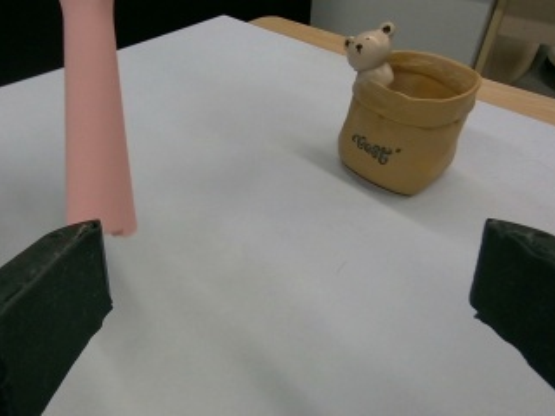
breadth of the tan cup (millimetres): 74
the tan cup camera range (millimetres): 233
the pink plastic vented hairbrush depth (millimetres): 152
